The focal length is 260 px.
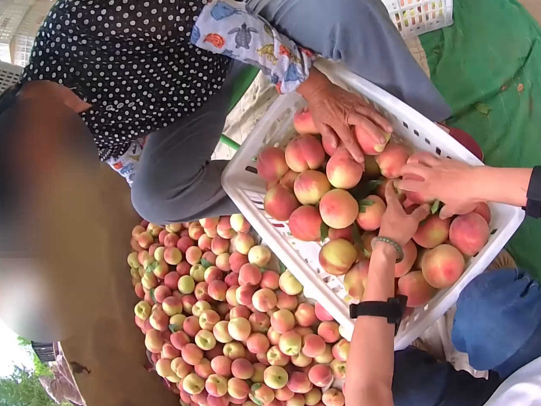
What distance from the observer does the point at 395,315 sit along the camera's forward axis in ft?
0.97

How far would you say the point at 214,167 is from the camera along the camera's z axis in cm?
57.9

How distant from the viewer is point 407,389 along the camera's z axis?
260mm

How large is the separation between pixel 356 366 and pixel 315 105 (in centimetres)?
43.0

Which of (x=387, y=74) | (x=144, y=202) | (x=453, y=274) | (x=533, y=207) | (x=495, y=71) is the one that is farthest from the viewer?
(x=495, y=71)

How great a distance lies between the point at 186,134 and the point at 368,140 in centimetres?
36.7

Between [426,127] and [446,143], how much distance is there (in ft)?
0.14

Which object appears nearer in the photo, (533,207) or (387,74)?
(533,207)

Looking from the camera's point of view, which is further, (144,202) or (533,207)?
(144,202)

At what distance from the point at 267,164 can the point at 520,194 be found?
1.563ft

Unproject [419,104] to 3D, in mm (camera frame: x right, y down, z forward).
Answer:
(281, -195, 414)

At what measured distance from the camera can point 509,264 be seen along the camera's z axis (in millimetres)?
425

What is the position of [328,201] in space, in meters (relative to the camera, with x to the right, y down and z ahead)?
(0.106, -0.003, 0.464)

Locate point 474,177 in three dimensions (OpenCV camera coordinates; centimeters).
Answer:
(25.6, -3.3, 25.3)

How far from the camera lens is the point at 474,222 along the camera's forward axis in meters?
0.32

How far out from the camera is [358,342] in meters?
0.28

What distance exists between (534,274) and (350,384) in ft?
2.05

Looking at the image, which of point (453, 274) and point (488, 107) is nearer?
point (453, 274)

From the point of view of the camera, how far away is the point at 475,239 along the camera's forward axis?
31.7 cm

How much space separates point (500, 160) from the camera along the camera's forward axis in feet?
1.56

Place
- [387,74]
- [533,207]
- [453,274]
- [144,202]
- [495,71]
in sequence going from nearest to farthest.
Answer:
[533,207] → [453,274] → [387,74] → [144,202] → [495,71]

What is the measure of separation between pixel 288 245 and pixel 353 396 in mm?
298

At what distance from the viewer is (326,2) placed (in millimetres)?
268
